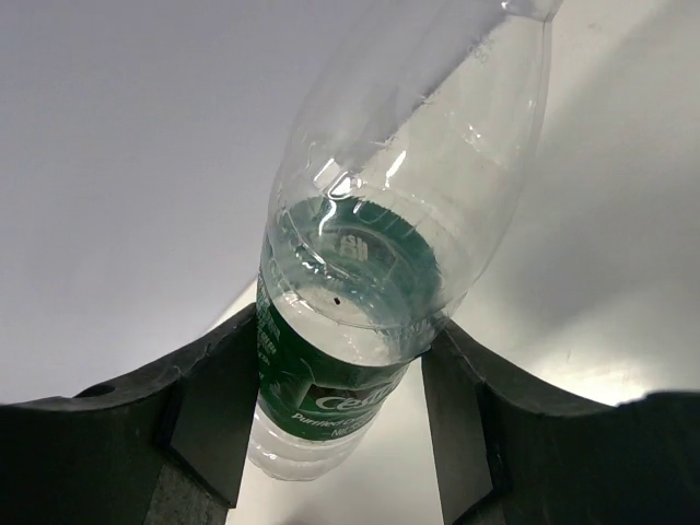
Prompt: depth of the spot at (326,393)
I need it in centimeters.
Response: ~12 cm

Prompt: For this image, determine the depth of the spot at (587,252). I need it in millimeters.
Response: ~167 mm

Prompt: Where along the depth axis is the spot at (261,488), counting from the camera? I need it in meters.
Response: ~0.39 m

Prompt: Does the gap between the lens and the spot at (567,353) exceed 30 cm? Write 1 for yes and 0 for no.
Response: 0

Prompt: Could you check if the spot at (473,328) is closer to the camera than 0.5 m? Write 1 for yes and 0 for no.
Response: 1

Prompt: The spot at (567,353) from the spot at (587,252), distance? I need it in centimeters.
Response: ~4 cm

